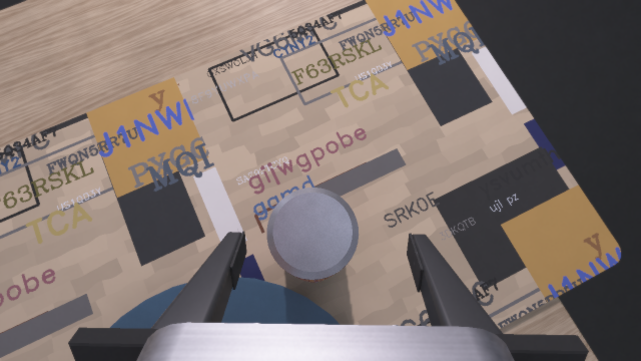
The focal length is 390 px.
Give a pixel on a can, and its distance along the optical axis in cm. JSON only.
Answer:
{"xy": [312, 234], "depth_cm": 22.2}

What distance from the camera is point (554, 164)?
14.84 inches

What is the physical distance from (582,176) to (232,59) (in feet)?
3.201

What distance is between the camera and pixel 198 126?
38.1 centimetres

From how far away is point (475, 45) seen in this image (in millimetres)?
410

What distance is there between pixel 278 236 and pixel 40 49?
360 millimetres

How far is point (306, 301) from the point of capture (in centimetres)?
32.4

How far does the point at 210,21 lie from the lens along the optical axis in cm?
41.5

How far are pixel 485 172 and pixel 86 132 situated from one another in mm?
383

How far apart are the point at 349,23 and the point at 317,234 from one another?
275 millimetres

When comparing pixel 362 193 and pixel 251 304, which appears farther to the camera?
pixel 362 193

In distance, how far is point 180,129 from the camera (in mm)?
380

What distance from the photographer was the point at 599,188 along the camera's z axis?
0.998 m

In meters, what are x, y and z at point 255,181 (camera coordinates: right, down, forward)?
(-0.060, 0.000, 0.368)

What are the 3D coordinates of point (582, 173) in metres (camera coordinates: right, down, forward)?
(0.670, -0.017, 1.007)

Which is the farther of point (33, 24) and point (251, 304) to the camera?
point (33, 24)

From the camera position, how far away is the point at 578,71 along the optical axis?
108.4 cm
